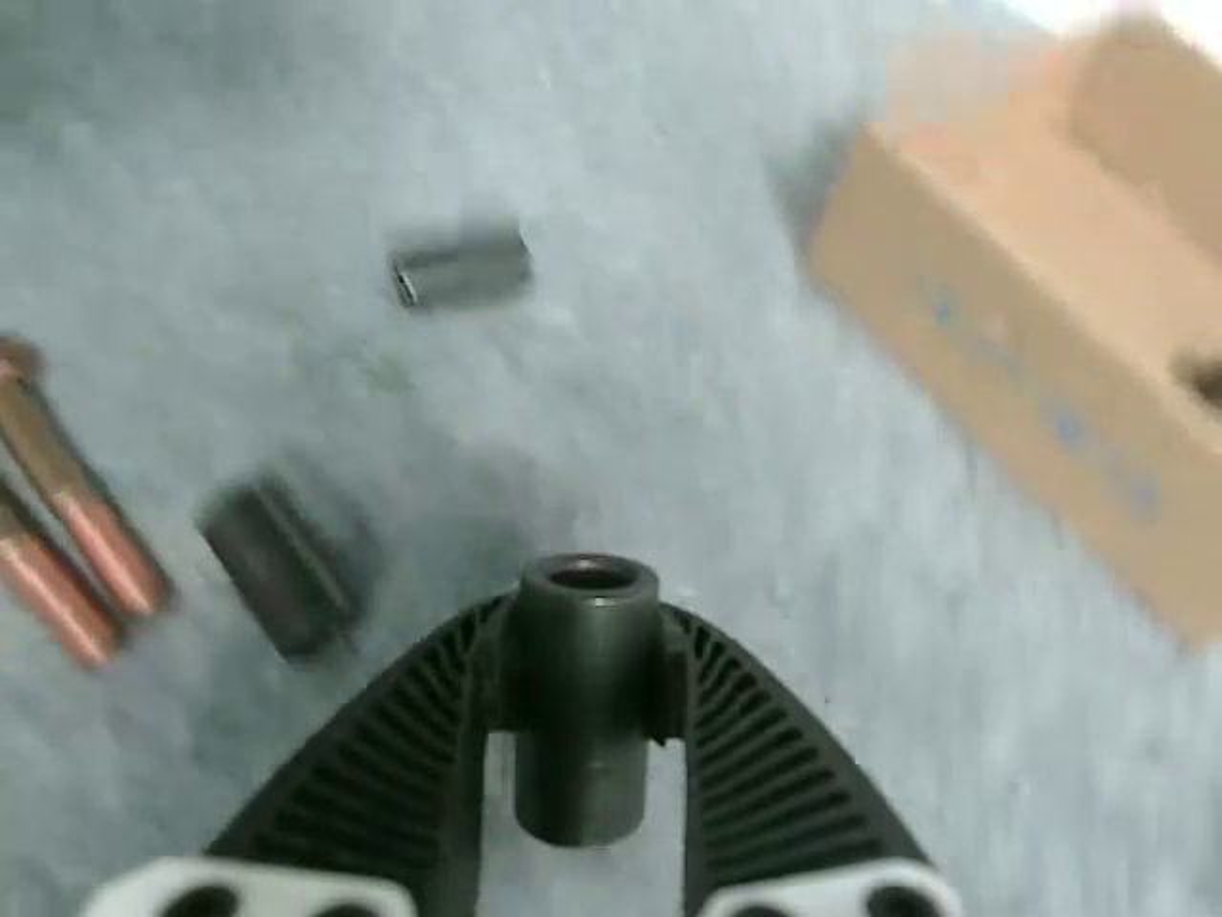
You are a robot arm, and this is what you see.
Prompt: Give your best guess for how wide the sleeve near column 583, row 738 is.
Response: 0.023 m

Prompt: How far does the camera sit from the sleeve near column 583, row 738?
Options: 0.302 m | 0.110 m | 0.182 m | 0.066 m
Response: 0.110 m

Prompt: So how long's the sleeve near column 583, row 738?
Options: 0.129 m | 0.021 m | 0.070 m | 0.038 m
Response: 0.038 m

